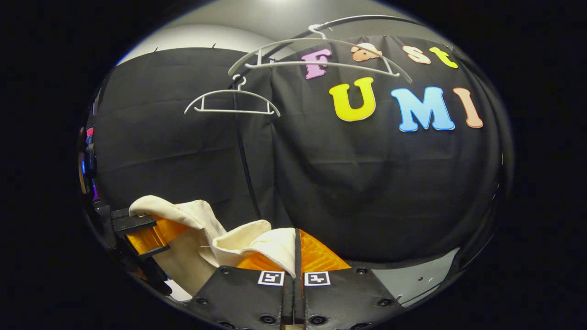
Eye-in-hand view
**The point at (x=299, y=100) is how far from the camera? A rough figure will do. Tell me briefly.**
1.01 m.

**The point at (x=387, y=138) is how far from the camera? A rough figure will do. Tell me briefly.**
0.66 m.

**The point at (x=379, y=108) is how far from the camera? A rough figure will do. Tell me briefly.**
0.67 m.

**The point at (x=364, y=154) is how far from the camera? A rough figure will do. Tell me briefly.**
0.76 m.

**The point at (x=265, y=121) is how far from the camera? A rough figure will do. Tell me briefly.**
1.06 m.

**The point at (x=277, y=178) is how far from the camera? A rough figure will do. Tell me briefly.**
1.13 m.

